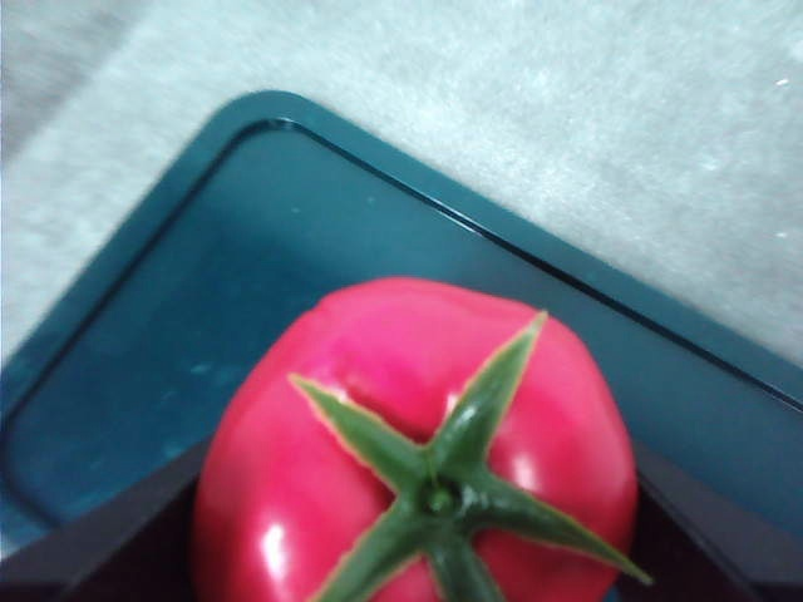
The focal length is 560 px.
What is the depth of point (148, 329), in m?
0.178
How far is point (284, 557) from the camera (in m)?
0.069
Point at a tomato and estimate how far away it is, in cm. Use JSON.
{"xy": [291, 498], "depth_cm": 7.2}
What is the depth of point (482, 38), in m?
0.209
